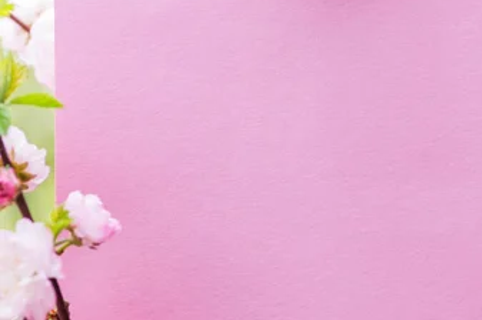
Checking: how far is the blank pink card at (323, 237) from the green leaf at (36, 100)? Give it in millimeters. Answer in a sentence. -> distance from the blank pink card at (323, 237) to the green leaf at (36, 100) is roughly 98 millimeters
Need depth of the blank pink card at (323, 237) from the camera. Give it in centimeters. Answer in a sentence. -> The blank pink card at (323, 237) has a depth from the camera of 43.4 centimeters.
